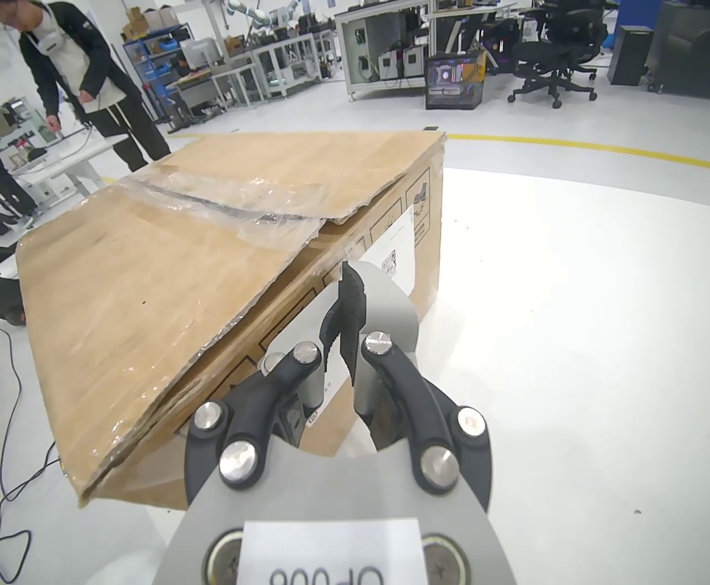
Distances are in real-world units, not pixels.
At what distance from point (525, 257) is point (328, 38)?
570.5 cm

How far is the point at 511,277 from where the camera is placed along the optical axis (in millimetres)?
284

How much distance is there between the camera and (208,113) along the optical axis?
160.31 inches

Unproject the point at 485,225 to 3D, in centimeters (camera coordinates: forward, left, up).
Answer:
(34.8, -18.2, 8.0)

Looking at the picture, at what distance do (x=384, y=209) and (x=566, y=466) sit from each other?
0.210 meters

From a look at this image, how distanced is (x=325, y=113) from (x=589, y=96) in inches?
99.17

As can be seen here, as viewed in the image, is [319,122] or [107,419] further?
[319,122]

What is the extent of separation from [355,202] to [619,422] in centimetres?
24.4

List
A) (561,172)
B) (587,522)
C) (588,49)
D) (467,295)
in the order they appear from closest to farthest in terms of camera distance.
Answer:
(587,522) < (467,295) < (561,172) < (588,49)

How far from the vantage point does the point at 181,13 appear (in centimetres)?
380.2

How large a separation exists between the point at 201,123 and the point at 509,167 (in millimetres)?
4445

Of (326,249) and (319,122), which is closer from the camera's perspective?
(326,249)

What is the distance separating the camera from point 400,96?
2.908 meters

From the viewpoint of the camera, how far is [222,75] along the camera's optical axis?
3.768m

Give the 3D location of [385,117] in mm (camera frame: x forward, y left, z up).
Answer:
(2508, -354, 1617)

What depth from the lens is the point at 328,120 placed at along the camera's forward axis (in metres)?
2.794

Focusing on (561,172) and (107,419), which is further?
(561,172)

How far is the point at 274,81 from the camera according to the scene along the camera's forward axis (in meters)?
3.984

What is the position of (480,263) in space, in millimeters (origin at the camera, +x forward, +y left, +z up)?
(306, -153, 25)

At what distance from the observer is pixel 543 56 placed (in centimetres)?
196.7

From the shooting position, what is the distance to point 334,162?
176 millimetres

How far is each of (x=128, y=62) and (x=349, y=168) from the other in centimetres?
575.7

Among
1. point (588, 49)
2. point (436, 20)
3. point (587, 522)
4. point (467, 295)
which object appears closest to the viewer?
point (587, 522)
